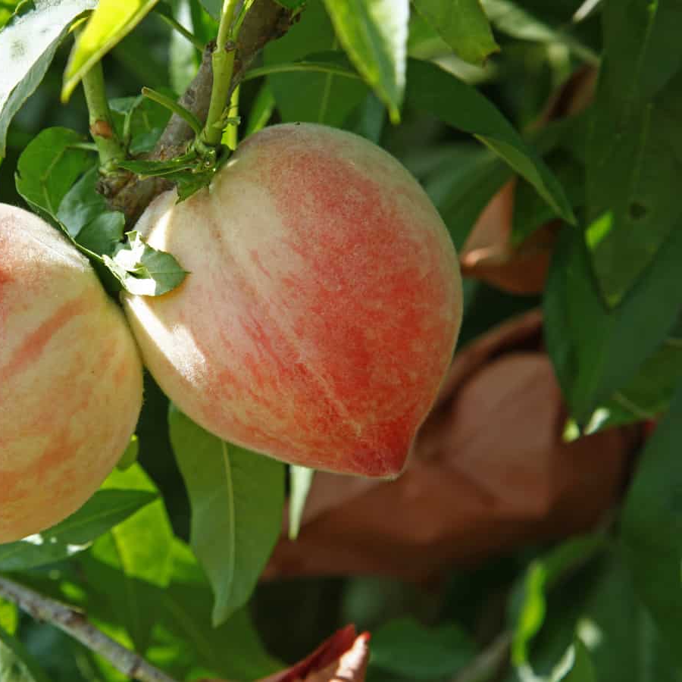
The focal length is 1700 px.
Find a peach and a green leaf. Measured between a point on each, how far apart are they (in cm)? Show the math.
Peach: at (304, 301), depth ≈ 30.8 cm
Green leaf: at (228, 509), depth ≈ 38.7 cm
Difference across the image ≈ 4.8 cm
Depth difference = 38.7 - 30.8 = 7.9 cm
Total distance = √(difference across the image² + depth difference²) = √(4.8² + 7.9²) = 9.2 cm
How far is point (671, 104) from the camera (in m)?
0.404
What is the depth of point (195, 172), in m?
0.321
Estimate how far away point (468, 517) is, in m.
0.508
